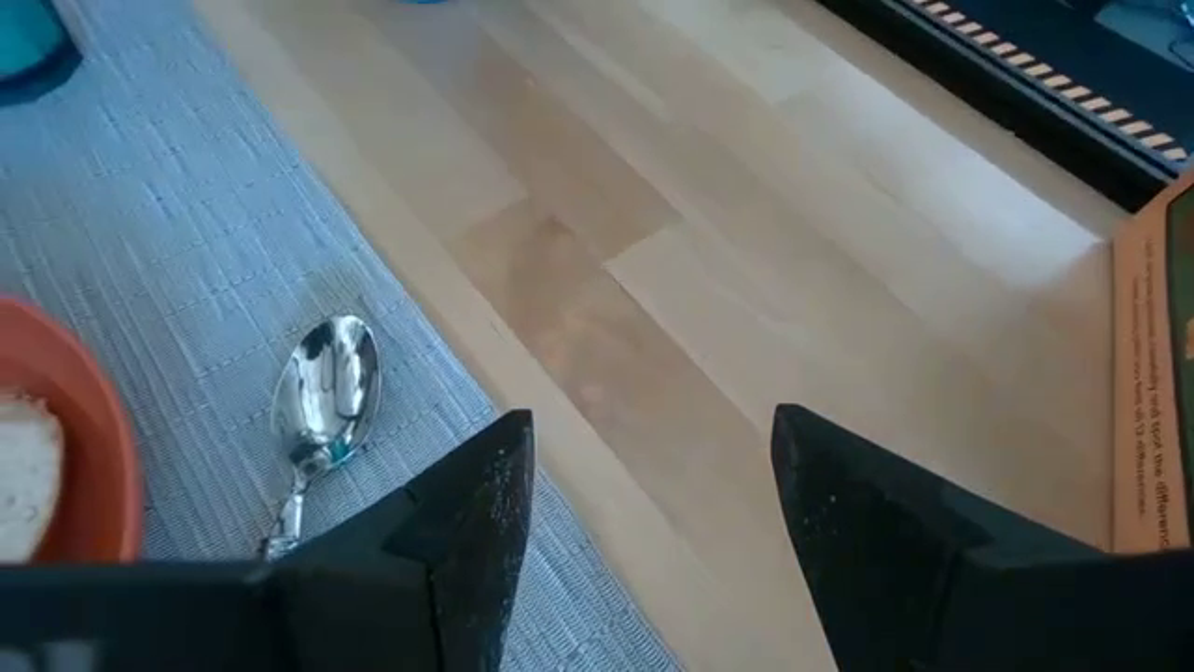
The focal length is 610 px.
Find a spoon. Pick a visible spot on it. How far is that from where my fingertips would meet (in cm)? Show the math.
Where the fingertips would meet: pixel (654, 436), depth: about 10.9 cm
Spoon: pixel (314, 420), depth: about 20.6 cm
Forward = object depth - fingertip depth = 20.6 - 10.9 = 9.7 cm
Right of the fingertips: about -10.7 cm
Down from the fingertips: about 1.1 cm
Straight-line distance = sqrt(forward^2 + right^2 + down^2) = sqrt(9.7^2 + (-10.7)^2 + 1.1^2) = 14.5 cm
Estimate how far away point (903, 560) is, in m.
0.069
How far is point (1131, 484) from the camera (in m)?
0.207
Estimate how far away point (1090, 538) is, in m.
0.212
